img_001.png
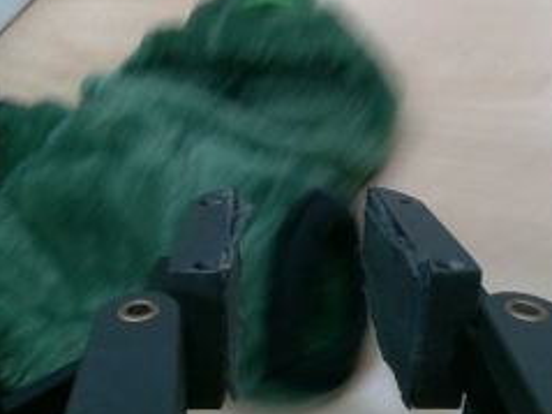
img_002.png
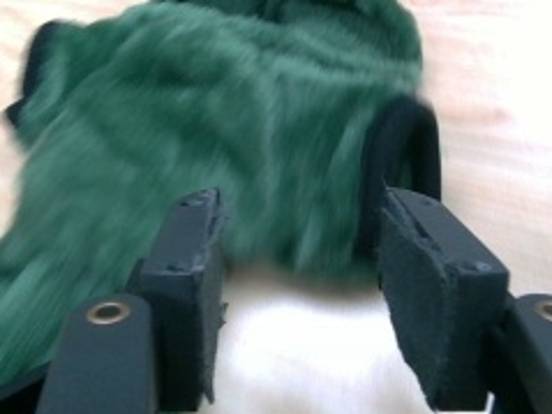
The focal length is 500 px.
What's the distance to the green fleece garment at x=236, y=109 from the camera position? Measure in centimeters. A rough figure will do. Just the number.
17
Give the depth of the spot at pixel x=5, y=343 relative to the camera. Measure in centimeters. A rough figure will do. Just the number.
15
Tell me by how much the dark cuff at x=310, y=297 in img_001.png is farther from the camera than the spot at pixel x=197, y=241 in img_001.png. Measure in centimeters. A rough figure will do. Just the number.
4
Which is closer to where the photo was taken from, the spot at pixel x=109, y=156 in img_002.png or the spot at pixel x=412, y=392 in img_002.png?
spot at pixel x=412, y=392 in img_002.png
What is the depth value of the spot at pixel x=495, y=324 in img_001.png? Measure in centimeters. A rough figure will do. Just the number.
7
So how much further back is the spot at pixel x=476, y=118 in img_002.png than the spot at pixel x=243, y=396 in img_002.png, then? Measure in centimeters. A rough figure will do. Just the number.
4
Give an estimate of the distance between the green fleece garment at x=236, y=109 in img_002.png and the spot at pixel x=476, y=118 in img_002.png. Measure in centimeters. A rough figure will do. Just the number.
9
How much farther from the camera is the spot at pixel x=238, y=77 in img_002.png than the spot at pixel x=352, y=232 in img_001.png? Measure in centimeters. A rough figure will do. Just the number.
4
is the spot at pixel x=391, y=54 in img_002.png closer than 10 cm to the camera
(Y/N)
N
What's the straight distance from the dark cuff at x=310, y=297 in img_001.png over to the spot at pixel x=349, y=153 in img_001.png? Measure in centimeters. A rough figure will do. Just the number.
6
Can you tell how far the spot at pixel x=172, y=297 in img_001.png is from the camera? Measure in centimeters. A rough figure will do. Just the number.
7
